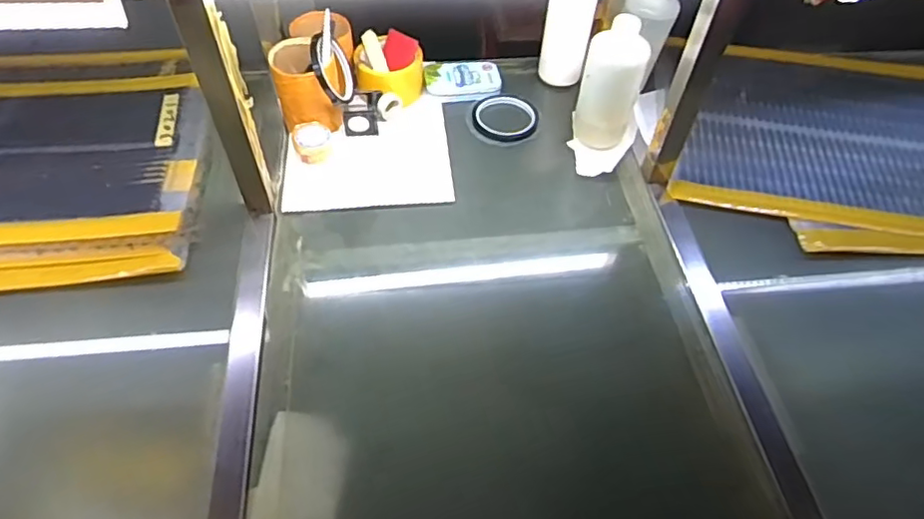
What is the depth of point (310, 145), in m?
0.739
